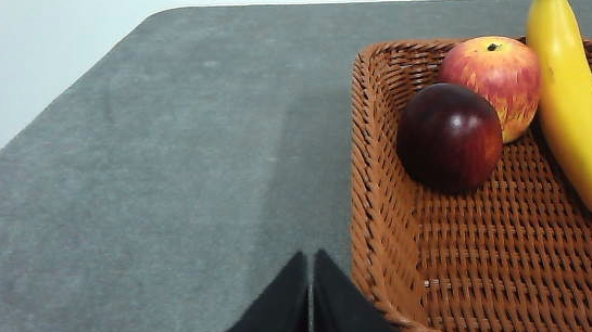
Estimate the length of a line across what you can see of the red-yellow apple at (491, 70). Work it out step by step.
Real size ≈ 6.8 cm
Opposite edges: (463, 41), (534, 113)
Apparent size = sqrt((534 - 463)^2 + (113 - 41)^2) = 101 px
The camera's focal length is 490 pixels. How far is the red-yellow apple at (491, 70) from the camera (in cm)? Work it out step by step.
Depth = focal length * real size / apparent size = 490 * 6.8 / 101 = 33.0 cm
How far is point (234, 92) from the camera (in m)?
0.471
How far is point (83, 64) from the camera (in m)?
0.764
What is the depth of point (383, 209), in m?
0.236
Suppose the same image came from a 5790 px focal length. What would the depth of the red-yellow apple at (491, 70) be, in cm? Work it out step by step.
Depth = focal length * real size / apparent size = 5790 * 6.8 / 101 = 389.8 cm
